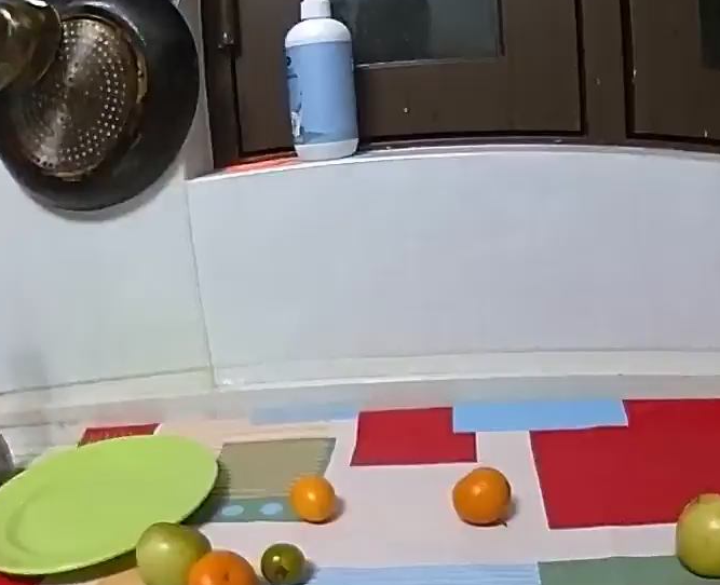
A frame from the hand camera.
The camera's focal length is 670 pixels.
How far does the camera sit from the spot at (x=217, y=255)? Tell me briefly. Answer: It's about 62.5 cm away.
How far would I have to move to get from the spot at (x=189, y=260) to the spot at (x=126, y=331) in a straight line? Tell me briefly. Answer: Around 10.3 cm, point to point.
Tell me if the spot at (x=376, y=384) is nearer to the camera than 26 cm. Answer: Nope.
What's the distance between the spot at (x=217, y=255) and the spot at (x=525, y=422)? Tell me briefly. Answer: roughly 32.4 cm
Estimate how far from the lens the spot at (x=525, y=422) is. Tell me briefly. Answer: Close to 56.9 cm.
